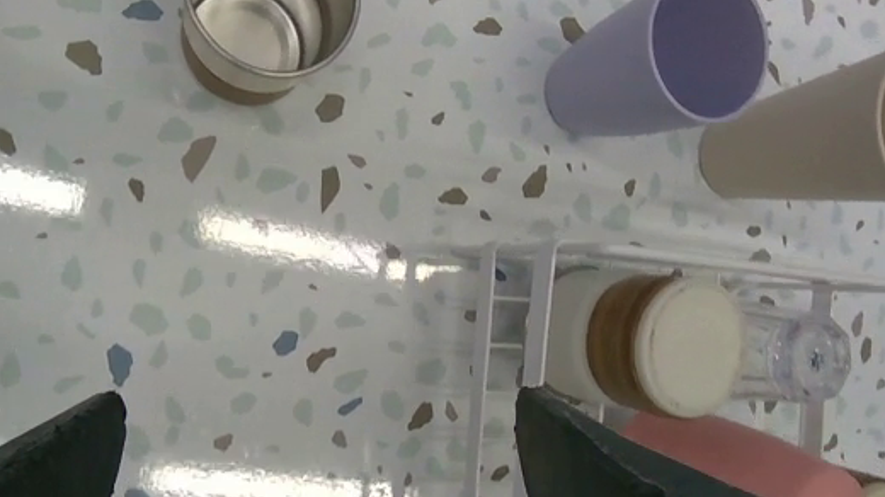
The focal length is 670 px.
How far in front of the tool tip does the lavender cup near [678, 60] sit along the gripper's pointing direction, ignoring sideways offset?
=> roughly 26.9cm
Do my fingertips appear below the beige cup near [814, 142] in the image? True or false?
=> true
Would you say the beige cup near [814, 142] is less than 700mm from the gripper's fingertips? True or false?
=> true
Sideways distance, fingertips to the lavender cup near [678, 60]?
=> right: 19.4cm
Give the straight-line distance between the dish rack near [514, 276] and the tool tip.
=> roughly 29.3cm
